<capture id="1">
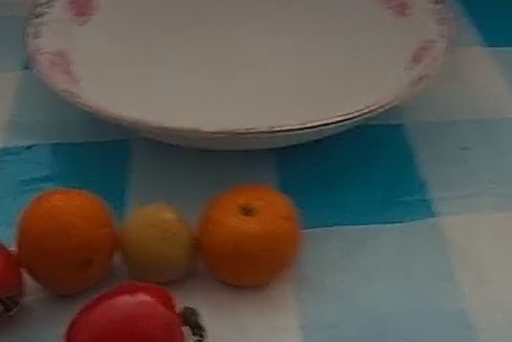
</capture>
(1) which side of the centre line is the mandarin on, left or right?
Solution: left
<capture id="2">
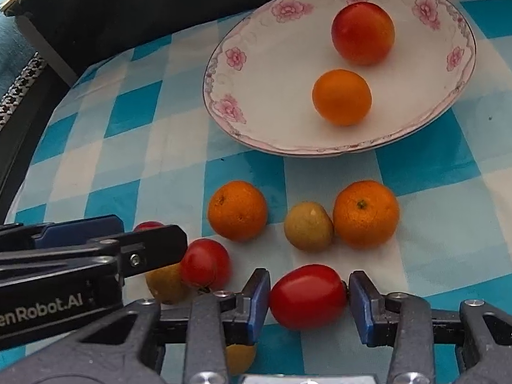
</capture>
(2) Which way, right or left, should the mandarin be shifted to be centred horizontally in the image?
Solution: left
